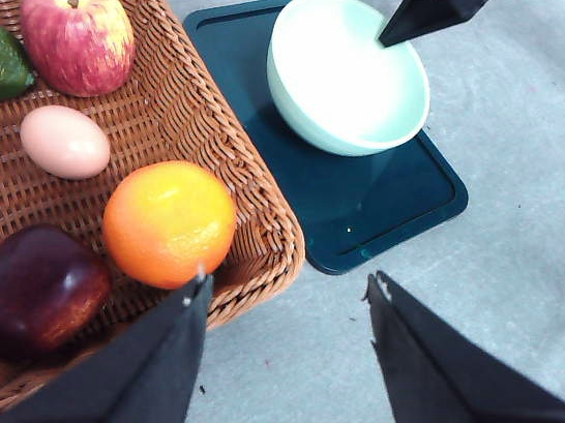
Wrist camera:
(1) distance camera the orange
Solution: around 26.3 centimetres
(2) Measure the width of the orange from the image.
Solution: around 7.4 centimetres
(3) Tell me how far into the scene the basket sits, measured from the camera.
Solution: around 34.9 centimetres
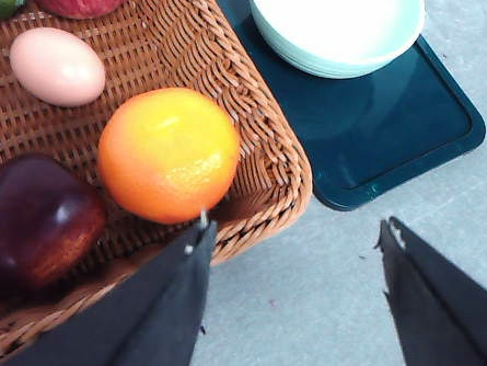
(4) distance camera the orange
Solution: around 26.0 centimetres
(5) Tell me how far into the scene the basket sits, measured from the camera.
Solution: around 34.8 centimetres
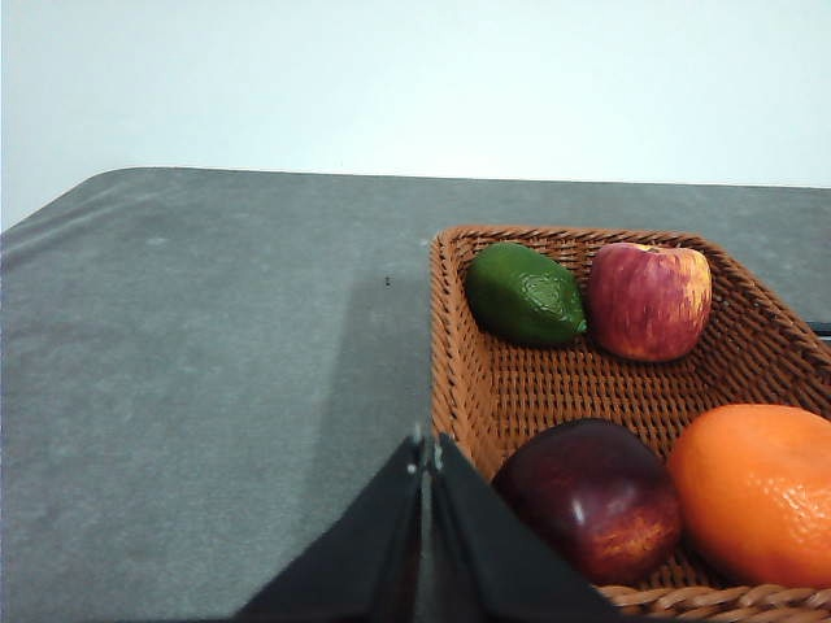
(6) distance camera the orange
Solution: around 21.4 centimetres
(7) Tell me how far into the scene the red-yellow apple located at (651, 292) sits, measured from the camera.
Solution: around 33.1 centimetres
